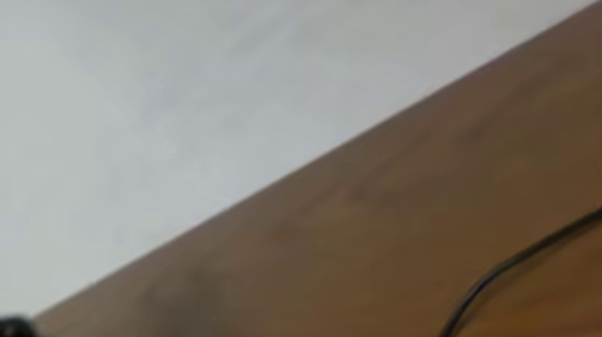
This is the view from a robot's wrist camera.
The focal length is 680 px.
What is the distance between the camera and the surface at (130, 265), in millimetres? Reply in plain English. The estimated depth of the surface at (130, 265) from the camera is 821mm.
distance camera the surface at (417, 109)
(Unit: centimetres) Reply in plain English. The estimated depth of the surface at (417, 109) from the camera is 61.7cm.
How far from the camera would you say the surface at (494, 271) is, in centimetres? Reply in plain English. The distance from the camera to the surface at (494, 271) is 39.3cm.
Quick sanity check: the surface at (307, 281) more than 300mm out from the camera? Yep.
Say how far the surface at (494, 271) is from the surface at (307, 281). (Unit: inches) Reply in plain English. The segment joining the surface at (494, 271) and the surface at (307, 281) has a length of 6.5in.
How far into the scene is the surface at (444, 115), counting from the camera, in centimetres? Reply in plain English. The z-distance from the camera to the surface at (444, 115) is 57.7cm.
